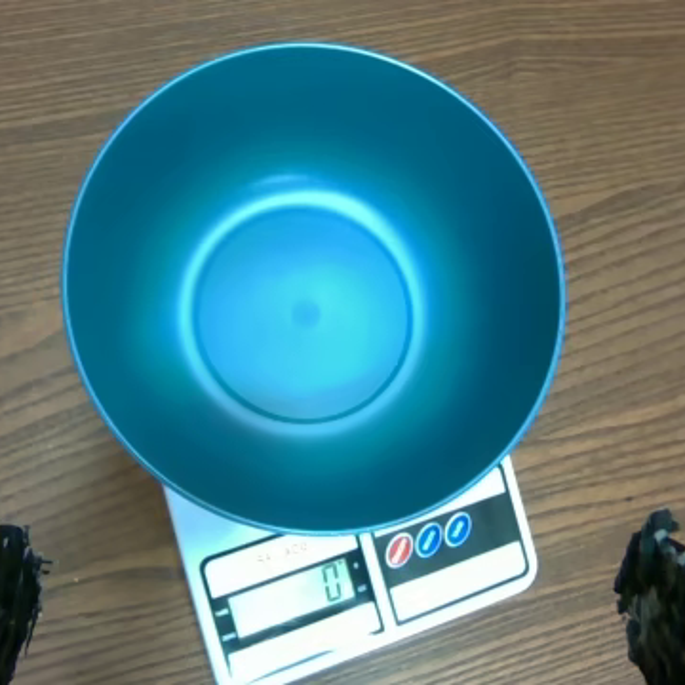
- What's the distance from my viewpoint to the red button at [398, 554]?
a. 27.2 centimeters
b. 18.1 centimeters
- a
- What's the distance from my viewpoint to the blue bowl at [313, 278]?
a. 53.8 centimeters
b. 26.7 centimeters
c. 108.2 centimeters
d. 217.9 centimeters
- b
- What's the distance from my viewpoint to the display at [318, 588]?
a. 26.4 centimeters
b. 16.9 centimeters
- a
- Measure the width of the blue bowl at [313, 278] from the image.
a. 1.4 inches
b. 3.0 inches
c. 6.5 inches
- c
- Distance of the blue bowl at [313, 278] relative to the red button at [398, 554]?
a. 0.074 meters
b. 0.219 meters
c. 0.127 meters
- c
